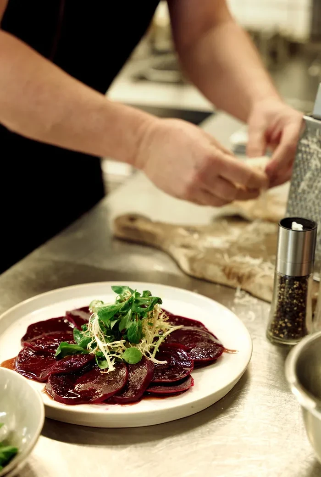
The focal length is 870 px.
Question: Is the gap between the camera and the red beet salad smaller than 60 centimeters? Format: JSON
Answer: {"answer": false}

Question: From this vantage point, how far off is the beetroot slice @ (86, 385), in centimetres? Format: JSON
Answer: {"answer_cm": 81.0}

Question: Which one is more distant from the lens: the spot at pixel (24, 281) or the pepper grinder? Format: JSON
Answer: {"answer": "spot at pixel (24, 281)"}

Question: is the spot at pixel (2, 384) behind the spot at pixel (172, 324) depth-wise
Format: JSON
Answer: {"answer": false}

